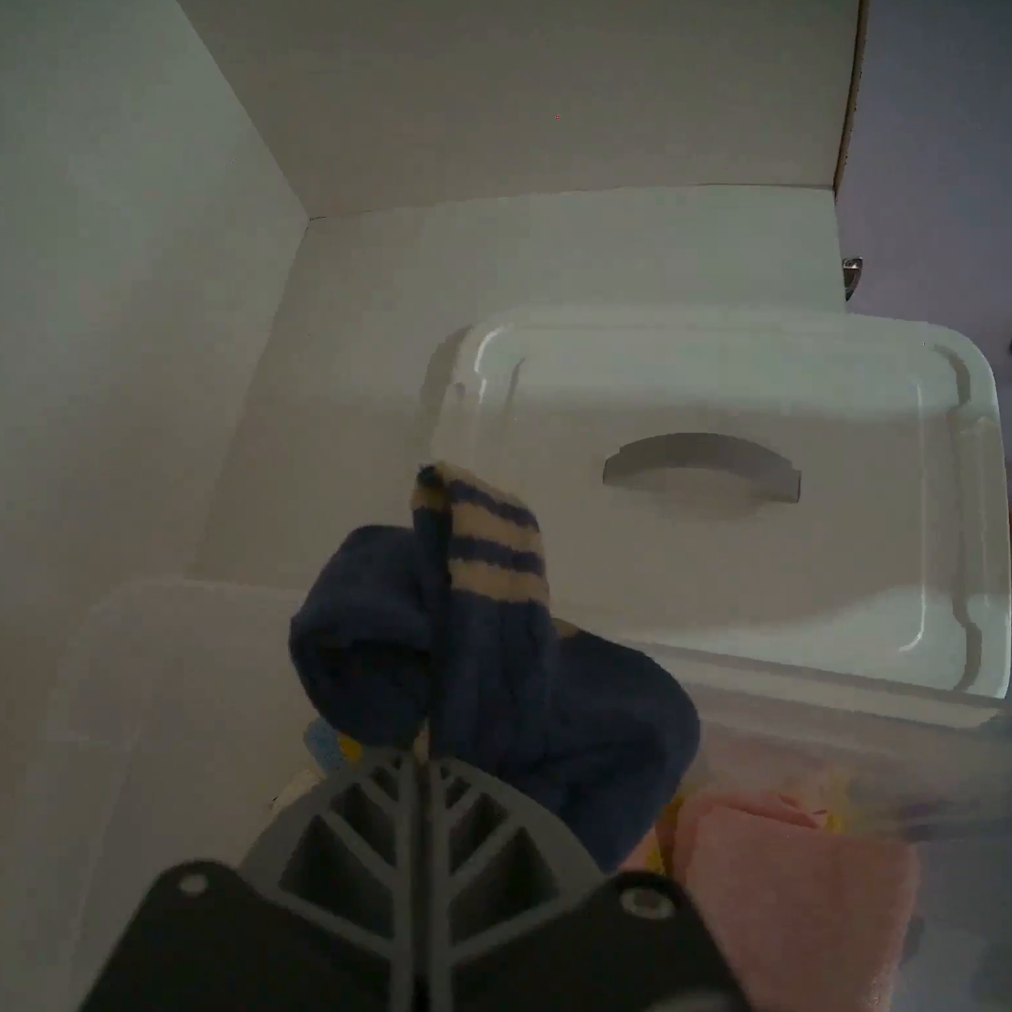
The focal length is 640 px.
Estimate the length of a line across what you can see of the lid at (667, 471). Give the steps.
True span ≈ 40.7 cm
Opposite edges: (433, 440), (1007, 516)
Span in the image = √((1007 − 433)² + (516 − 440)²) = 579 px
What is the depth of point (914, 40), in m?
0.34
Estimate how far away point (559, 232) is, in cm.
56.2
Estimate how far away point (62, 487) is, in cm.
43.5
